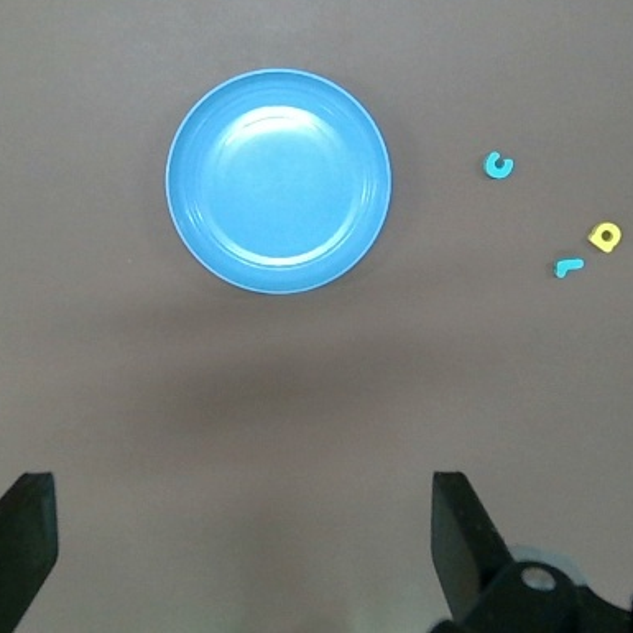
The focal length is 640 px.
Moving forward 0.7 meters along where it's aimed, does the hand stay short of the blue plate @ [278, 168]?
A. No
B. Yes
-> A
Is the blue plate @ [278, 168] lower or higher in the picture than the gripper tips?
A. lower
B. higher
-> B
